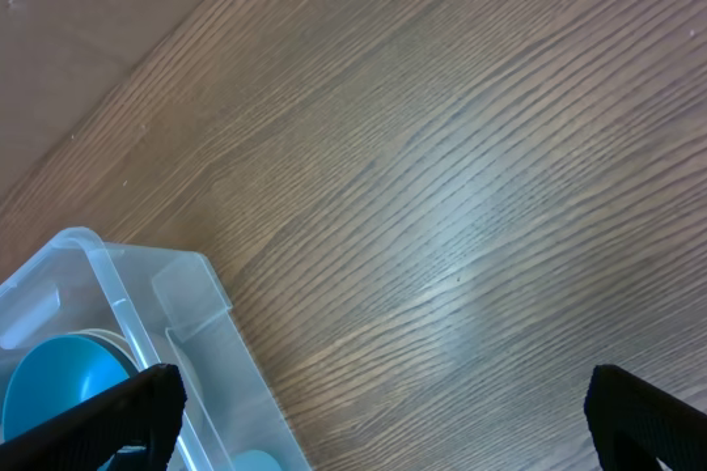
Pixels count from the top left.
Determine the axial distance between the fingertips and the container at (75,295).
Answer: Around 245 mm to go.
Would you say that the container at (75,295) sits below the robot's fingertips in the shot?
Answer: No.
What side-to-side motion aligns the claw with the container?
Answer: Roughly 272 mm left.
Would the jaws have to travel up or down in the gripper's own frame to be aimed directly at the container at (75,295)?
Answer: The gripper should go down.
